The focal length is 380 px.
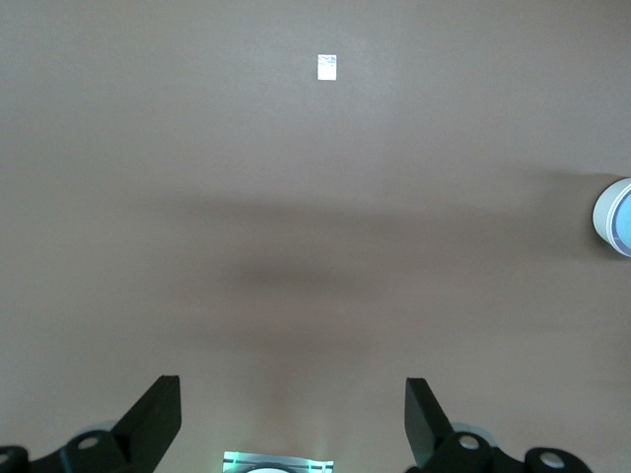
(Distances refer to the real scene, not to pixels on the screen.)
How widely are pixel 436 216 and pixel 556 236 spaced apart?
0.188 metres

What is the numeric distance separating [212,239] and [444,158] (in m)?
0.351

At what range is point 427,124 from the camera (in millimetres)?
519

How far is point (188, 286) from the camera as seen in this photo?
581mm

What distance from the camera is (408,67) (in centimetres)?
49.7

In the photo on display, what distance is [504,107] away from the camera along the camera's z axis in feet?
1.687

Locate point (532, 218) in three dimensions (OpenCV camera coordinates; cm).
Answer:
(31.6, -3.3, 56.0)

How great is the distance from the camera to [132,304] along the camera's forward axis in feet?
1.929

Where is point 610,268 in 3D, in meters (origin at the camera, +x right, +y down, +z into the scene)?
(0.453, 0.043, 0.587)

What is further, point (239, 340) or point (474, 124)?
point (239, 340)

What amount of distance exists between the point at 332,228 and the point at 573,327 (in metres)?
0.426

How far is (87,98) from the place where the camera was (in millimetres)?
501

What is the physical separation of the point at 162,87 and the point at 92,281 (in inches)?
12.09

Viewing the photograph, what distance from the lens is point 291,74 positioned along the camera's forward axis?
497mm

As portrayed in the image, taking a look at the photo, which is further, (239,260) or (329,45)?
(239,260)

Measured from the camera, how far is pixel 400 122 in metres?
0.517

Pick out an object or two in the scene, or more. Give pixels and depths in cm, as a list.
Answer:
- small white tag (327,67): 49.6 cm

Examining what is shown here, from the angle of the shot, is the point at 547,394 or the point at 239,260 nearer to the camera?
the point at 239,260
